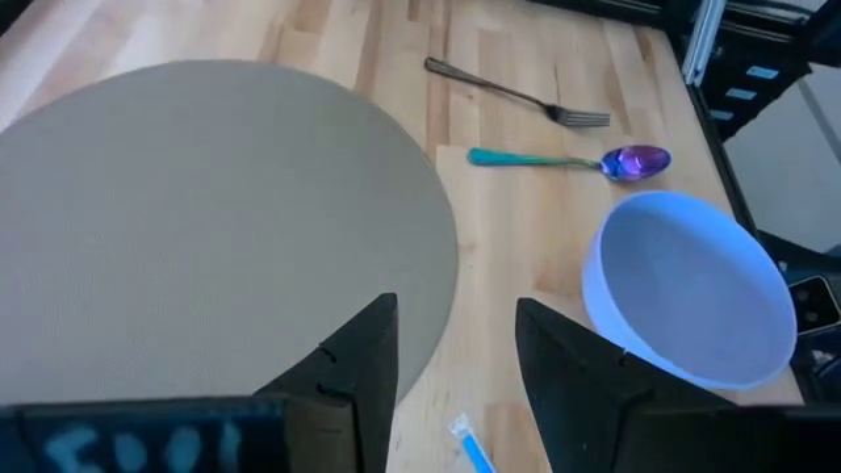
planar fingertip move to the dark fork at (x=573, y=118) = 15.0 centimetres right / 2.2 centimetres up.
sideways alignment to the teal utensil at (x=632, y=163) = 19.4 centimetres right.
axial distance tip to the bowl at (x=687, y=300) = 22.4 centimetres.
the bowl at (x=687, y=300) left or right of hand = Right.
remaining TCP advance to the dark fork at (x=573, y=118) = 38.2 centimetres.
fingertip plane to the teal utensil at (x=632, y=163) = 32.3 centimetres.
